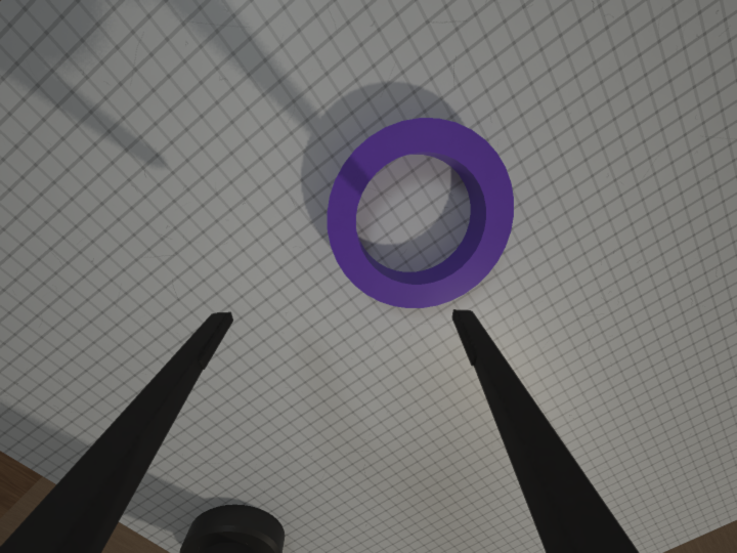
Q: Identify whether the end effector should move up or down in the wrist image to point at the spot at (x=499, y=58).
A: Move the hand up.
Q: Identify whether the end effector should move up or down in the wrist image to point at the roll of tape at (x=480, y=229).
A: Move the hand up.
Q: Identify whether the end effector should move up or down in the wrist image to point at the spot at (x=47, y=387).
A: Move the hand down.
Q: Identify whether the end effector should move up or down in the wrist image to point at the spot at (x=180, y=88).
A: Move the hand up.
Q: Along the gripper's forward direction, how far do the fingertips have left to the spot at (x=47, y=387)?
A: Roughly 47 millimetres.
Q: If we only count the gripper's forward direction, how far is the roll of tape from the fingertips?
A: 64 millimetres in the pointing direction.
